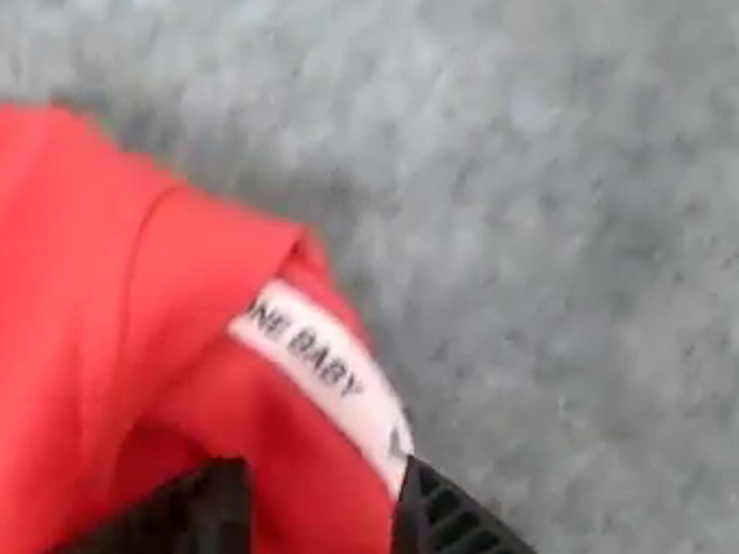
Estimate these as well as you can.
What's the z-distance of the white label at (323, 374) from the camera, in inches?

Roughly 5.0 in from the viewpoint.

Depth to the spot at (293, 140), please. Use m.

About 0.142 m.

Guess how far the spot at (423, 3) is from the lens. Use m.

It's roughly 0.147 m from the lens.

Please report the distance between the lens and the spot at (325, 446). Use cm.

That's 12.9 cm.

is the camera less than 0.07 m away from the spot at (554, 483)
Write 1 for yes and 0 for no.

0

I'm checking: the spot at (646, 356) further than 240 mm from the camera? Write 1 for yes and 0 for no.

0

